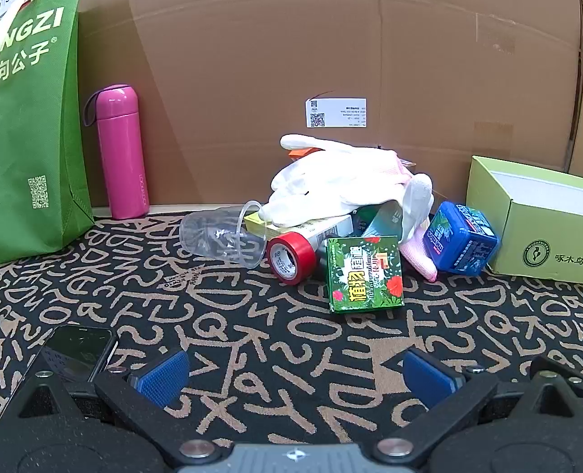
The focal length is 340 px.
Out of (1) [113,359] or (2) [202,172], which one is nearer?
(1) [113,359]

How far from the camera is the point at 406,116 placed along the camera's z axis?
0.401 m

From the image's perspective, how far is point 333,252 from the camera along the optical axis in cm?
25.1

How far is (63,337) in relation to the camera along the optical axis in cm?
21.6

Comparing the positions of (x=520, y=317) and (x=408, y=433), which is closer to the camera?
(x=408, y=433)

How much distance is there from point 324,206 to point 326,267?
0.067 meters

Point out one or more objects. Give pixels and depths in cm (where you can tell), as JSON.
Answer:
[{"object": "green carton", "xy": [366, 273], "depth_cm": 24.8}, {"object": "white gloves", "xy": [345, 181], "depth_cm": 32.7}, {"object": "clear plastic cup", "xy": [223, 235]}, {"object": "red tape roll", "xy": [291, 257], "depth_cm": 29.0}]

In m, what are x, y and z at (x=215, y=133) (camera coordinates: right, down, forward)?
(-0.103, -0.142, 0.429)

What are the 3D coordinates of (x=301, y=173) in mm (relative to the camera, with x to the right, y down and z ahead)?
(10, -66, 342)

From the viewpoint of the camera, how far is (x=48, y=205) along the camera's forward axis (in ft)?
1.031

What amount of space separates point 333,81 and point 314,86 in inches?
0.97

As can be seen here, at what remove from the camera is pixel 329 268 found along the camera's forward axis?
0.820ft

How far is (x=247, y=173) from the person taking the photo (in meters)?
0.455

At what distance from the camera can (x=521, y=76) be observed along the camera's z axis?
13.64 inches

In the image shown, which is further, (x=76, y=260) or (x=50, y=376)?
(x=76, y=260)

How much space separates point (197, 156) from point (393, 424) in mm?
407

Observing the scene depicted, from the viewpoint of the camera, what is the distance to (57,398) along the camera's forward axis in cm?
6.6

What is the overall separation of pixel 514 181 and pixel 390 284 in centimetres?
27.8
